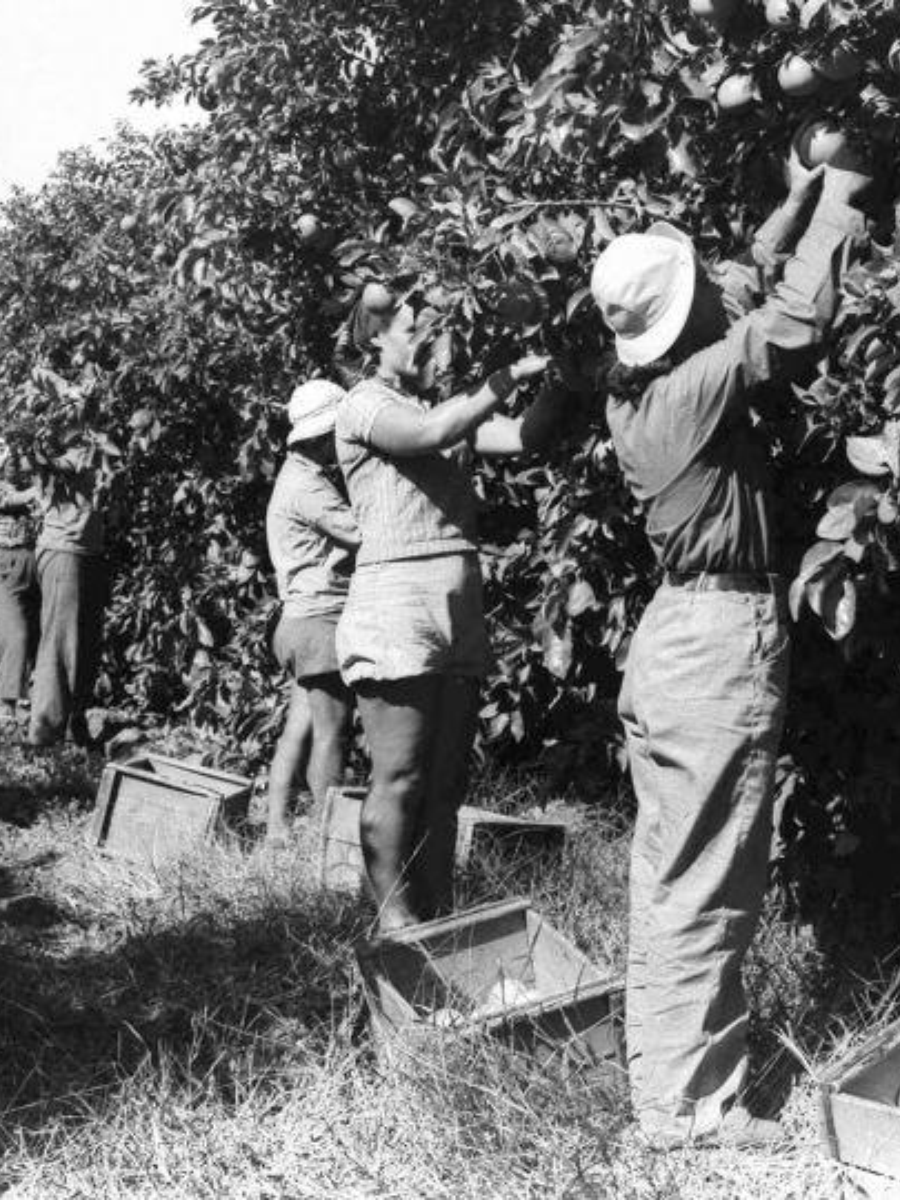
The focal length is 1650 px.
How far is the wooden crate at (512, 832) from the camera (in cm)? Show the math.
Endpoints: (456, 832), (566, 842)
Actual size ≈ 30.9 cm
Apparent size = √((566 − 456)² + (842 − 832)²) = 110 px
Distance from the camera = focal length × actual size / apparent size = 1650 × 30.9 / 110 = 463.5 cm
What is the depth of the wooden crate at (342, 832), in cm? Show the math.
Endpoints: (344, 786), (339, 890)
Actual size ≈ 29.6 cm
Apparent size = √((344 − 339)² + (890 − 786)²) = 104 px
Distance from the camera = focal length × actual size / apparent size = 1650 × 29.6 / 104 = 469.6 cm
